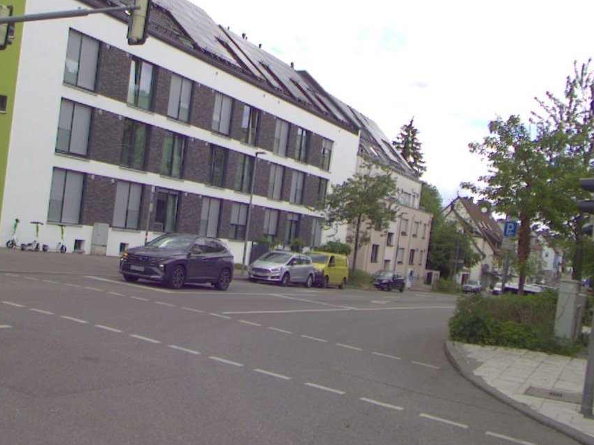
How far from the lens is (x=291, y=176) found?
48.7m

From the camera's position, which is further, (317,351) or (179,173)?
(179,173)

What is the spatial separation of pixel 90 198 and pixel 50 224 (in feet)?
8.42

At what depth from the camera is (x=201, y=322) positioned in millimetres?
12231

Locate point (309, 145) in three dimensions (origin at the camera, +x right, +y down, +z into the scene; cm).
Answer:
(74, -536, 5105)

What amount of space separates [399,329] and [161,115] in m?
21.4

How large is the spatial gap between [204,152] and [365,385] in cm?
3101

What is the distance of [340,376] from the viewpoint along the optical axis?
9.17 metres

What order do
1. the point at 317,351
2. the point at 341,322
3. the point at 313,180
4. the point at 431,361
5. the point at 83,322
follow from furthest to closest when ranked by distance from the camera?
1. the point at 313,180
2. the point at 341,322
3. the point at 431,361
4. the point at 317,351
5. the point at 83,322

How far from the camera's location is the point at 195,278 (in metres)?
20.8

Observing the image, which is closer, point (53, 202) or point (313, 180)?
point (53, 202)

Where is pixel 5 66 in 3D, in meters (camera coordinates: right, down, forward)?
(-11.56, -5.98, 26.40)

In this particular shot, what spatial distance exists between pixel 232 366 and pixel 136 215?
88.0 ft

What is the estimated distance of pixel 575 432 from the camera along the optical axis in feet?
26.6

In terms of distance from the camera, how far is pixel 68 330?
9.04m

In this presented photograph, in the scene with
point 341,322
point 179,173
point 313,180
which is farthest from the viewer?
point 313,180

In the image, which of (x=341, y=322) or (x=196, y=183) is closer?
(x=341, y=322)

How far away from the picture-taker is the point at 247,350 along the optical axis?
10130mm

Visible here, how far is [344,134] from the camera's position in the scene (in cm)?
5631

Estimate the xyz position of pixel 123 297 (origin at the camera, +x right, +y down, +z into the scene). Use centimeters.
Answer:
(-373, 154, 1445)

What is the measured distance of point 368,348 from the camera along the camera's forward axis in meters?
12.9

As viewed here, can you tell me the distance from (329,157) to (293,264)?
2279cm

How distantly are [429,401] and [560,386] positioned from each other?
350 centimetres
